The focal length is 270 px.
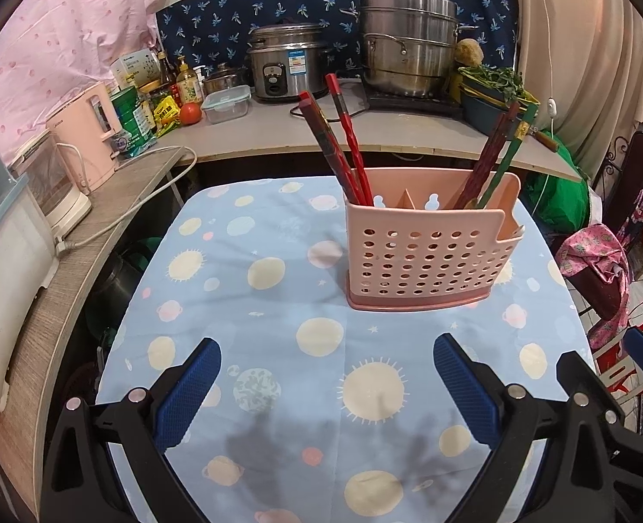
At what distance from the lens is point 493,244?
21.5 cm

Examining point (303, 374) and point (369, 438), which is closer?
point (369, 438)

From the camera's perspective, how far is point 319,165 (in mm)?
563

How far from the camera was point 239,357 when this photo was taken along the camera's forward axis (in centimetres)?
27.7

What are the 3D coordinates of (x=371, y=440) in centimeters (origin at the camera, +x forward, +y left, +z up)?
(20.9, -4.7, -17.1)

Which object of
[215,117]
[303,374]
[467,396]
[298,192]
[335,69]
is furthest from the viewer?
[335,69]

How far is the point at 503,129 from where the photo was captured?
0.181 meters

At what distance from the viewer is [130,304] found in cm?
33.4

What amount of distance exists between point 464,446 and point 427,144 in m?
0.544

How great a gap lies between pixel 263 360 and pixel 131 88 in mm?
783

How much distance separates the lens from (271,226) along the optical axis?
1.350ft

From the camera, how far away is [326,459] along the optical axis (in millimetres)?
201

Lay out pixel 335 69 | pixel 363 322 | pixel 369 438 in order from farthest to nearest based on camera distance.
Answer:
pixel 335 69 → pixel 363 322 → pixel 369 438

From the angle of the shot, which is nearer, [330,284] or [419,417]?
[419,417]

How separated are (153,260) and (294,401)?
33.1cm

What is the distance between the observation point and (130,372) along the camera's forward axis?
0.855ft

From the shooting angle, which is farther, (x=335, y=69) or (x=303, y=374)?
(x=335, y=69)

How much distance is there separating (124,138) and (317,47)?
0.621 meters

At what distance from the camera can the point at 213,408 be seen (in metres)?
0.238

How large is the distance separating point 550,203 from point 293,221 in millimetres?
841

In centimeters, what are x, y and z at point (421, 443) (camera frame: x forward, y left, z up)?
(19.9, -9.6, -17.6)

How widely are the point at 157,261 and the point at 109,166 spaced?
36.8cm

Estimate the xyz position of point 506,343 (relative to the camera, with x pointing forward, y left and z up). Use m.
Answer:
(0.248, -0.217, -0.097)
